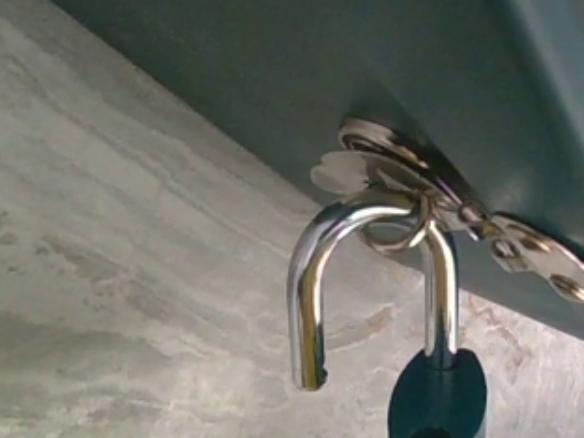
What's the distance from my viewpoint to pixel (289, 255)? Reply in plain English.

0.143 m from the camera.

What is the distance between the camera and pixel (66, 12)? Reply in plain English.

The depth is 0.095 m.

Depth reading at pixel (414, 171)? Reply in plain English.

Somewhere near 0.073 m.

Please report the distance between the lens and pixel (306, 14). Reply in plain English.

The depth is 0.057 m.

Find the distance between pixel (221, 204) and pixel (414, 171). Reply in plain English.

Roughly 0.059 m.

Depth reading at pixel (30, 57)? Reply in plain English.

About 0.097 m from the camera.

